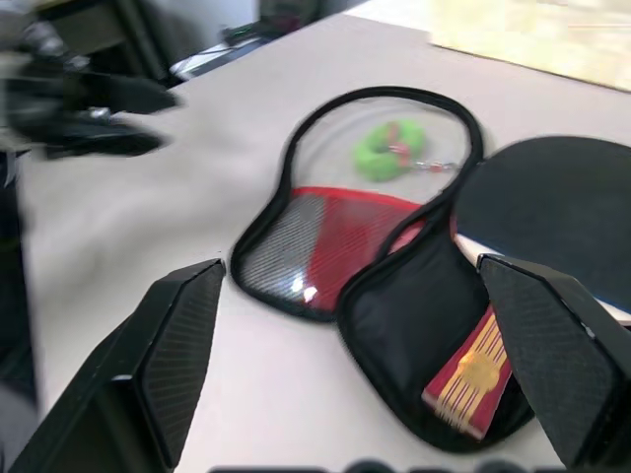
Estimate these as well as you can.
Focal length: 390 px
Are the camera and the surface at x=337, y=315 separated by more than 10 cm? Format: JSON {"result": true}
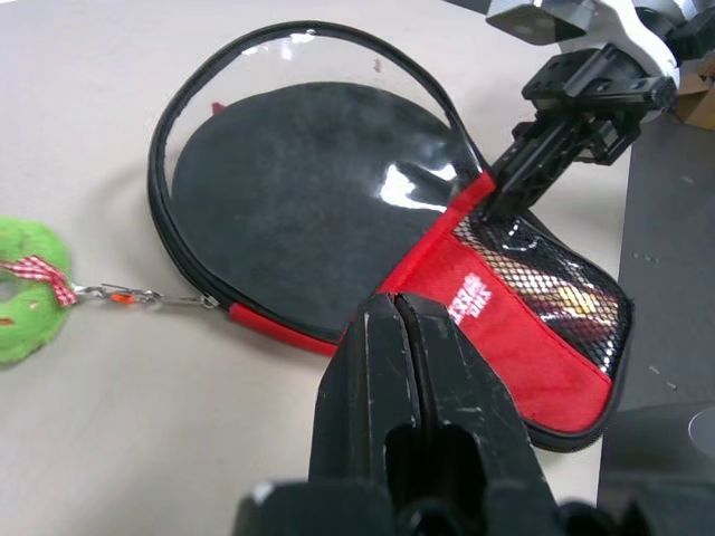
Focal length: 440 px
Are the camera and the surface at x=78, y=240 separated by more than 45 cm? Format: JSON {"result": false}
